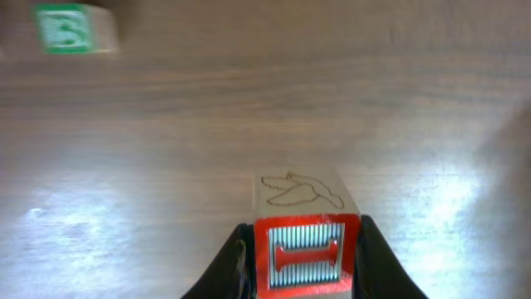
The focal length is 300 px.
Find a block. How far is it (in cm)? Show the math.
Pixel: (77, 25)
Edges: (76, 4), (76, 53)
Size in the image = 53 − 4 = 49 px
True size ≈ 3.1 cm
Depth = focal length × true size / size in the image = 300 × 3.1 / 49 = 19.0 cm
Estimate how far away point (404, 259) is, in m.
0.300
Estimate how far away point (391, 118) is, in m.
0.256
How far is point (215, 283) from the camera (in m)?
0.061
